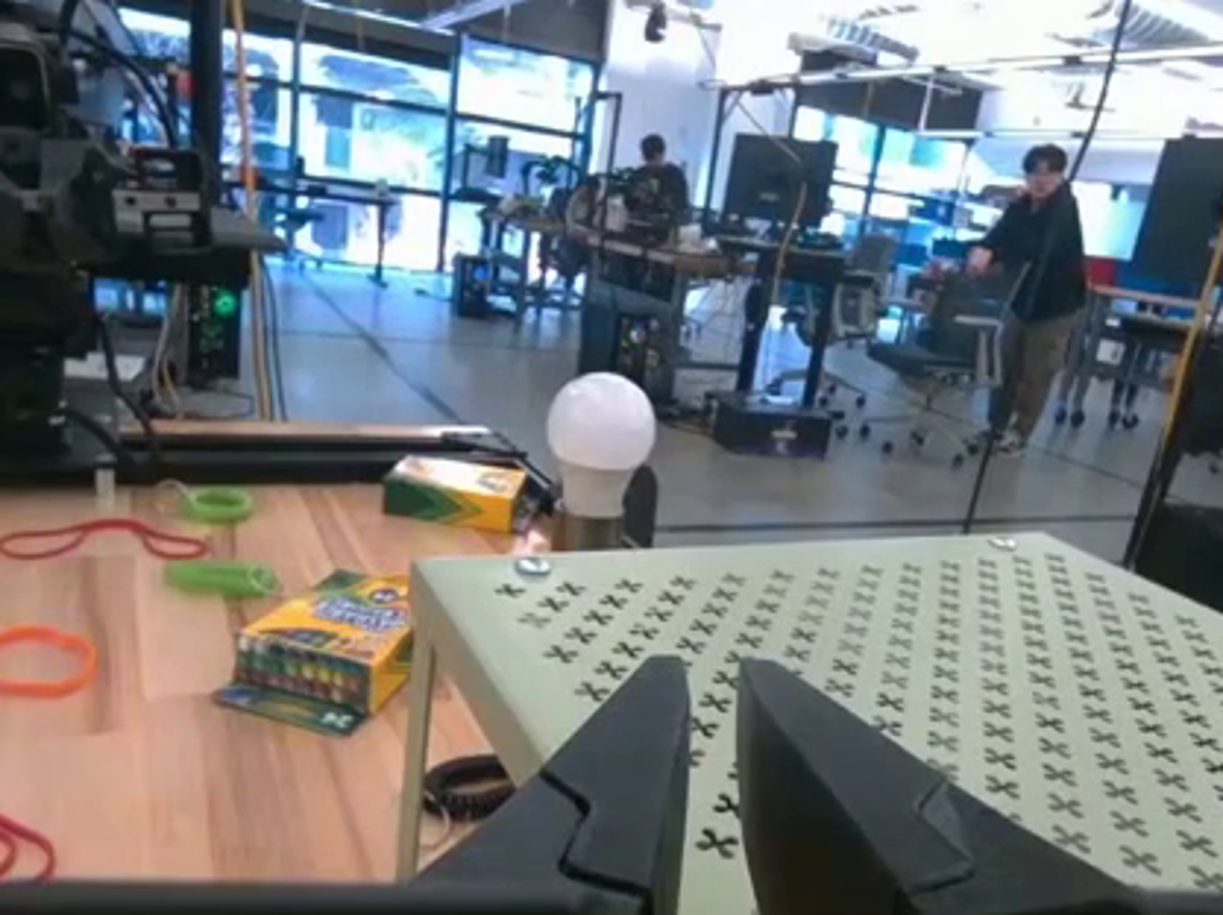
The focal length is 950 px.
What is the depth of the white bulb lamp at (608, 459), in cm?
50.3
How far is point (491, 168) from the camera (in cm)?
470.1
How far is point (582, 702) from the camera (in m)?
0.18
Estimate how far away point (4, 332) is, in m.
0.62
